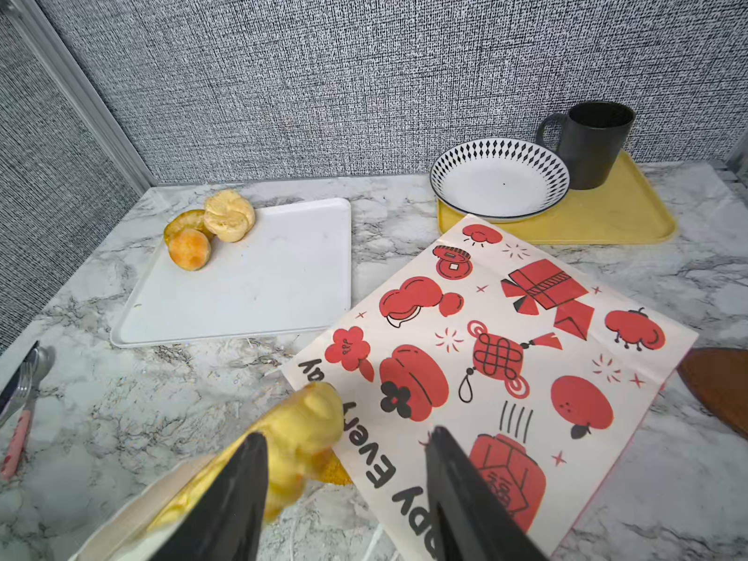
Is the paper bag @ [513, 340] positioned less than 29 cm from the arm's fingertips?
yes

